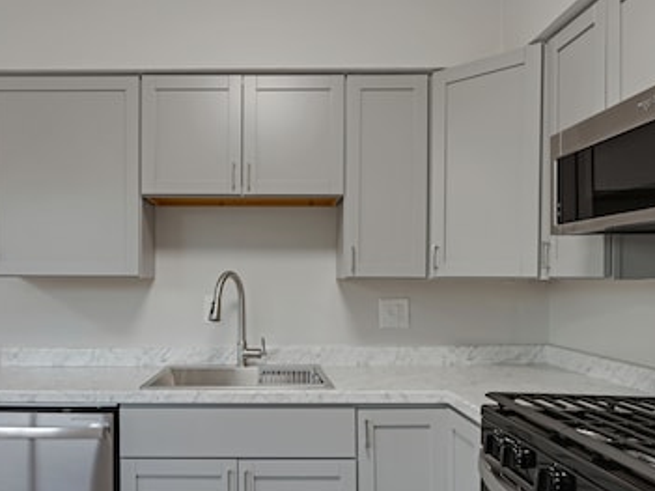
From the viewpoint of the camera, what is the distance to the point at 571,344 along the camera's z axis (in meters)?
2.78

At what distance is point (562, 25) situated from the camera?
7.49ft

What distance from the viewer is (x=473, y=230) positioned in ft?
8.15

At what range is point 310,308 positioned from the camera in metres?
2.91

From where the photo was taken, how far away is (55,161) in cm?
249

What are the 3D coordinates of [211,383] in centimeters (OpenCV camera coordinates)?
(-46, 55, 276)

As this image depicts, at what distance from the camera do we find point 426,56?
8.59 feet

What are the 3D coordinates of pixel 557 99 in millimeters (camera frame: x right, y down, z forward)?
(689, -438, 2300)

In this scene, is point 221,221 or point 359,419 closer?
point 359,419

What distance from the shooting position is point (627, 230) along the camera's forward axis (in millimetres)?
1955

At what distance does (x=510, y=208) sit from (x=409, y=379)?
658 millimetres

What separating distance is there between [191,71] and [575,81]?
49.5 inches

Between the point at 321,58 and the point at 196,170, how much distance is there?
0.59 m

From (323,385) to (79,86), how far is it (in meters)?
1.36

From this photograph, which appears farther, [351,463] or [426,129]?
[426,129]

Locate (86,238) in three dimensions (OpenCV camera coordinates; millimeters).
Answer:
(-871, -28, 2502)

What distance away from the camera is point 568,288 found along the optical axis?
2837 millimetres

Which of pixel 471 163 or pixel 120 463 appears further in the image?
pixel 471 163

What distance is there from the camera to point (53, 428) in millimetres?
2071

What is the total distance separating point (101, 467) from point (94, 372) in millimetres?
594

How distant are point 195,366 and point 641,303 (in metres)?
1.59
